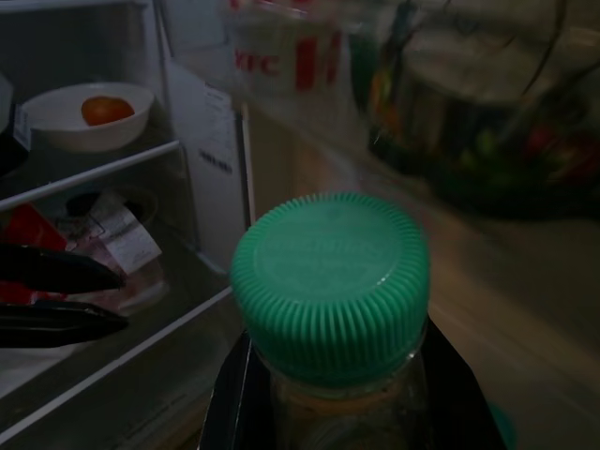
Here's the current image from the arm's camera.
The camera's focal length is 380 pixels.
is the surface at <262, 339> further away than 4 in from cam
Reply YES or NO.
NO.

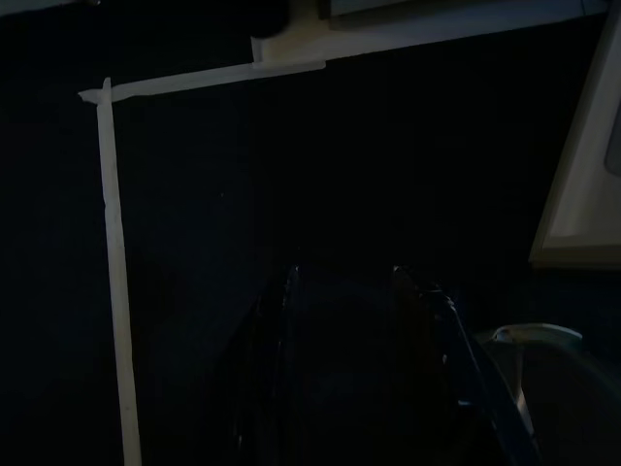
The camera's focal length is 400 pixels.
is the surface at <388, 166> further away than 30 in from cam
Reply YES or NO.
NO.

